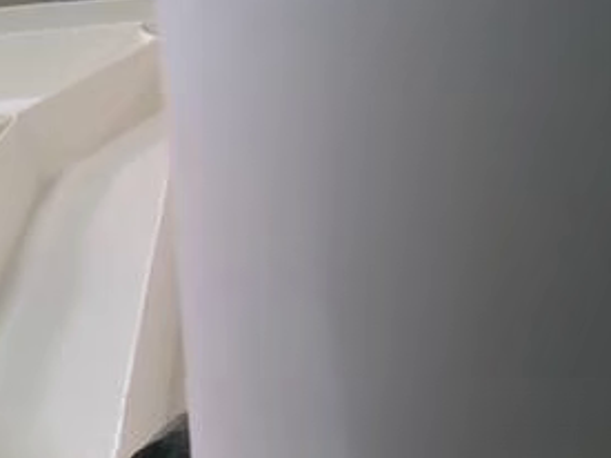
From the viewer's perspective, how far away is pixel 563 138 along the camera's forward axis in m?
0.044

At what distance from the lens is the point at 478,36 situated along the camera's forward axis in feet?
0.141

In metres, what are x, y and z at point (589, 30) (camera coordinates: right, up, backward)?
(0.013, 0.009, -0.042)

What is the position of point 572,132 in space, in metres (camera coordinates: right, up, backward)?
(0.013, 0.005, -0.044)

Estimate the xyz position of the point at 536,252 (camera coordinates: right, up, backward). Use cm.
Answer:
(1.2, -0.1, -4.6)

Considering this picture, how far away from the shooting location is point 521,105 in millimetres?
44

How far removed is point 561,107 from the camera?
0.144ft

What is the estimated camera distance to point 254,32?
4.9 cm

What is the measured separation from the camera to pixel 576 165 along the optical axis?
45 mm

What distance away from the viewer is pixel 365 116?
0.151 ft

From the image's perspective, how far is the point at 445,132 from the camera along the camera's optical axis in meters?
0.045

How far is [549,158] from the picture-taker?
45 millimetres
